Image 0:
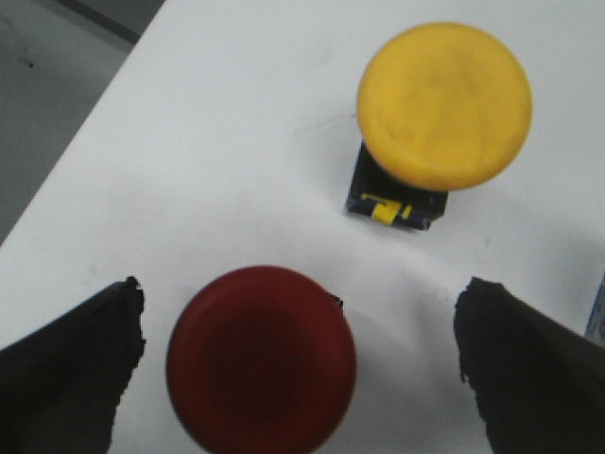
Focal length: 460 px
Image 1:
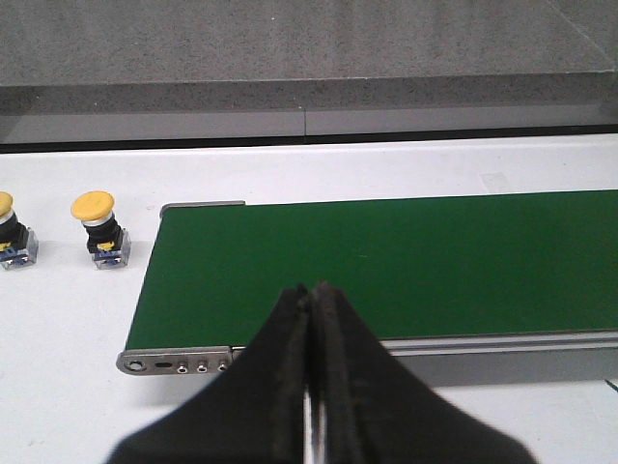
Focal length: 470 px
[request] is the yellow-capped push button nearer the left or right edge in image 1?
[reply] left
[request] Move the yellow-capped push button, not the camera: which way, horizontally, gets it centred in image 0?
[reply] left
